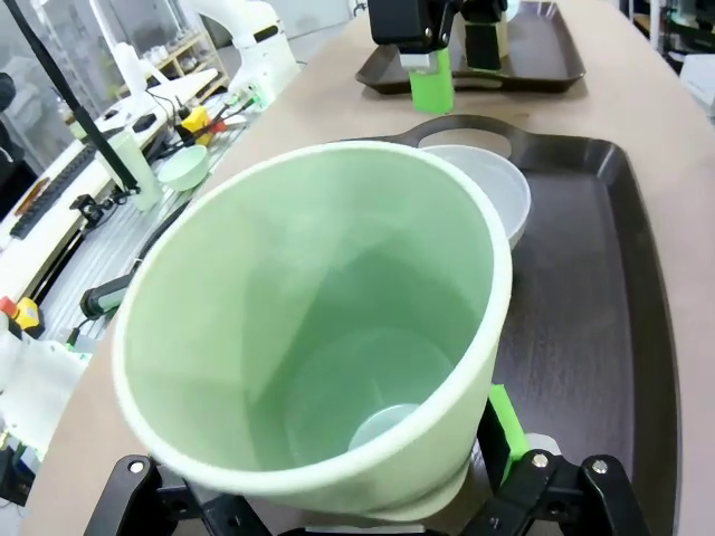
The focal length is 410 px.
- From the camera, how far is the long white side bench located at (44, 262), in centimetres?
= 68.4
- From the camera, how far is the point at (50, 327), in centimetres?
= 61.0
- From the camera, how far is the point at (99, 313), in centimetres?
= 54.9
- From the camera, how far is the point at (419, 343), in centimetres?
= 14.7
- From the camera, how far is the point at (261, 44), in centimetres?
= 75.8
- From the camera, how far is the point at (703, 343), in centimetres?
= 18.8
